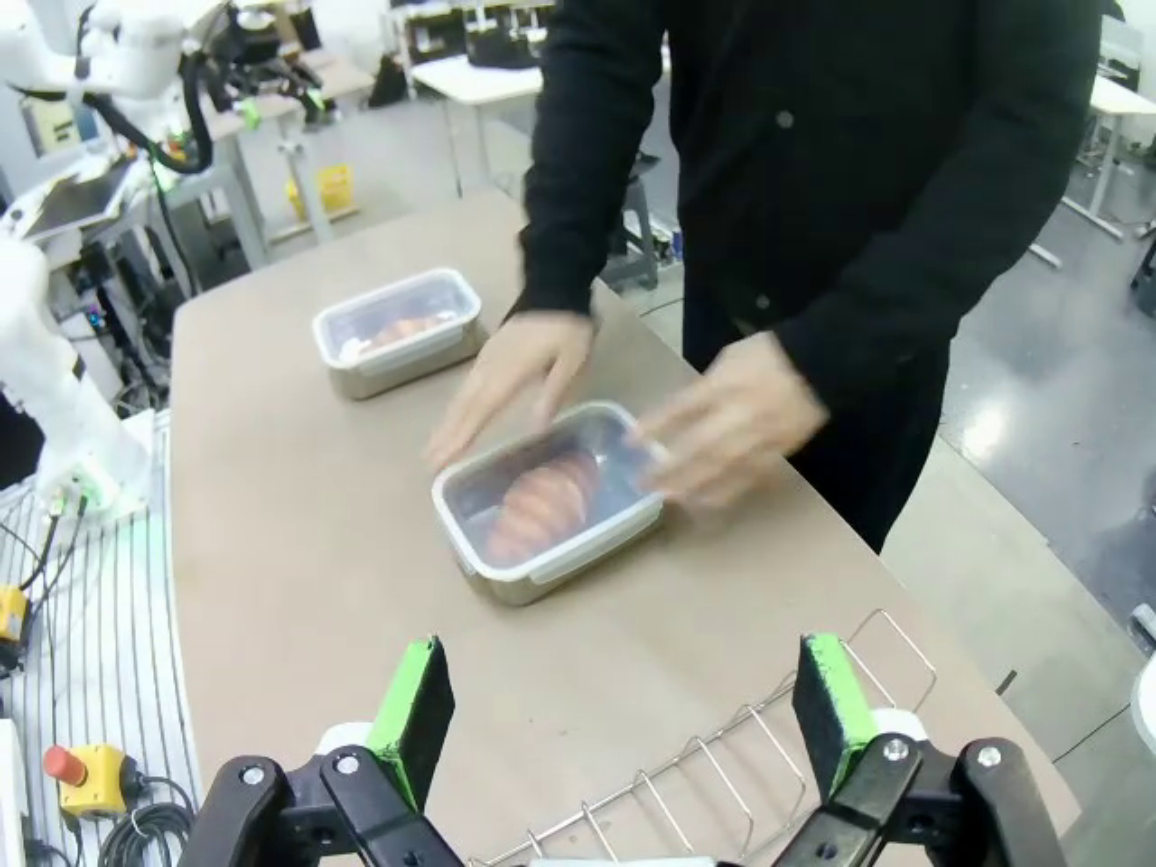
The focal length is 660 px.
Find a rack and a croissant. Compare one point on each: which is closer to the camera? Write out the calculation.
Rack: at (672, 790), depth ≈ 41.0 cm
Croissant: at (544, 510), depth ≈ 53.8 cm
Comparison: 41.0 < 53.8
Closer: rack
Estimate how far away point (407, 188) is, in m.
3.081
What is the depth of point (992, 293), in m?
2.185
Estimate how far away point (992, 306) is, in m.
2.127
